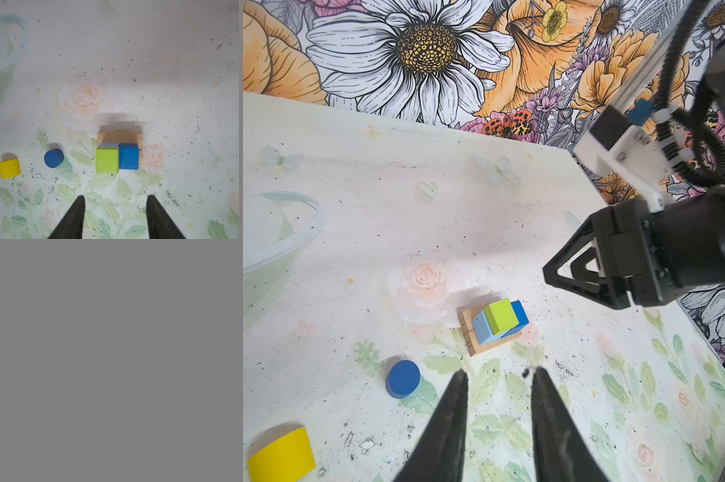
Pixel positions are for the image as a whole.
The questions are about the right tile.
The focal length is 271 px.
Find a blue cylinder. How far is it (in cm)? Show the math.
Location: (403, 378)
Edges: (391, 367), (414, 391)
Size in pixels = sqrt((414 - 391)**2 + (391 - 367)**2) = 33 px
Real size ~ 3.1 cm
Distance = focal length * real size / size in pixels = 271 * 3.1 / 33 = 25.5 cm
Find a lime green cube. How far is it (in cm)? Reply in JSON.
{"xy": [501, 316], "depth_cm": 30.4}
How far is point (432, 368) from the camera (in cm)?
29.6
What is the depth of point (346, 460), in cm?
22.4
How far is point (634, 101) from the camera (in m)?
0.767
